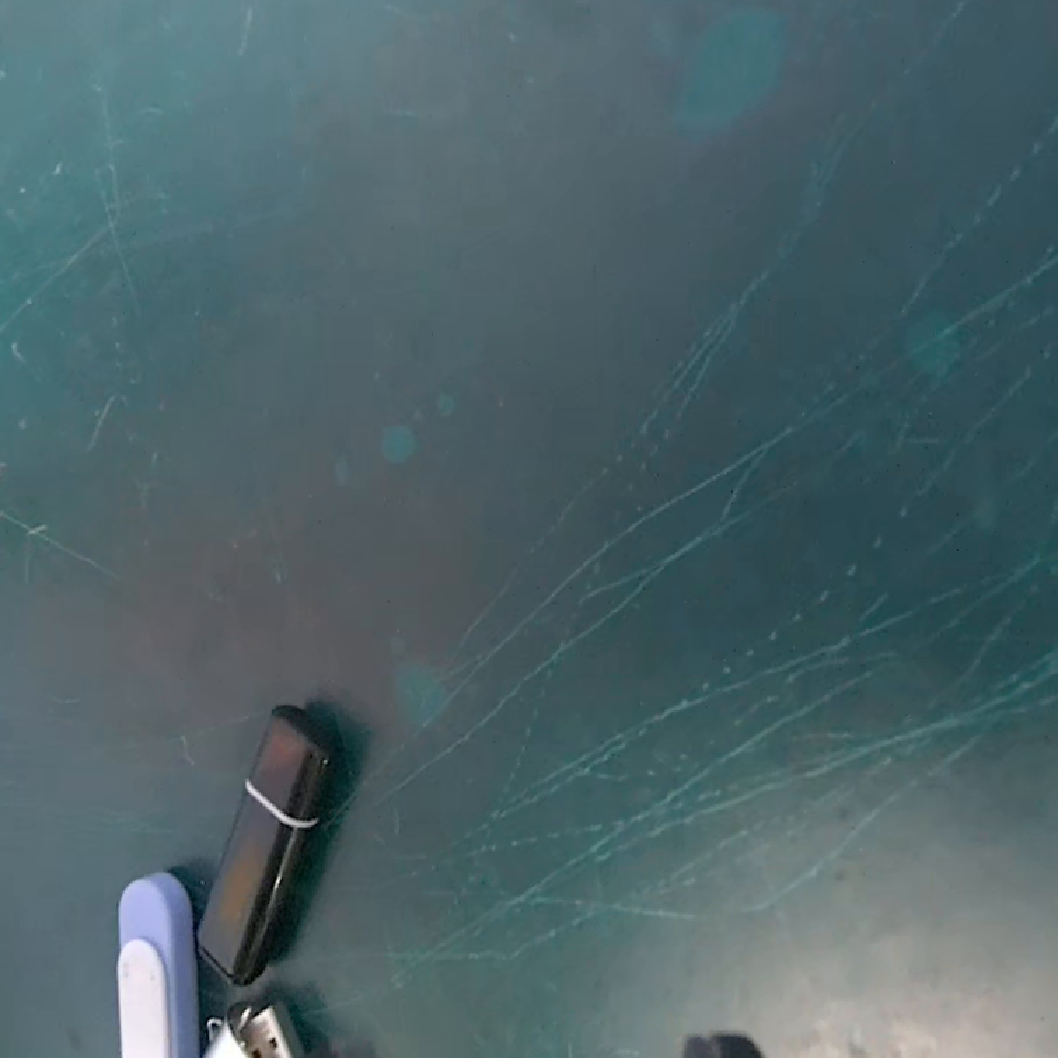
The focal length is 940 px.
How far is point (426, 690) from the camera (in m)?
0.188
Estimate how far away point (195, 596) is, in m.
0.220
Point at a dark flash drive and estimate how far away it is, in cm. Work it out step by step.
Pixel: (287, 778)
Opposite edges: (225, 975), (310, 716)
Apparent span = sqrt((310 - 225)^2 + (975 - 716)^2) = 273 px
Physical span: about 5.8 cm
Depth = focal length * physical span / apparent span = 940 * 5.8 / 273 = 20.0 cm
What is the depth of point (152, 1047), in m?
0.217
